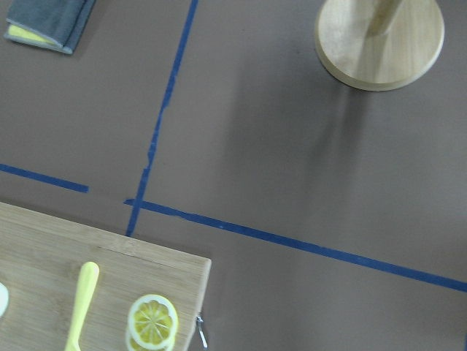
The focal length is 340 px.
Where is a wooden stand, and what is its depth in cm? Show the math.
Location: (379, 40)
Endpoints: (316, 45), (441, 45)
Apparent span = 441 − 316 = 125 px
Actual span ≈ 14.5 cm
Depth = focal length × actual span / apparent span = 340 × 14.5 / 125 = 39.4 cm
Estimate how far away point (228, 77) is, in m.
0.43
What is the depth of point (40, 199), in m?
0.45
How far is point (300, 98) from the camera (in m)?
0.42
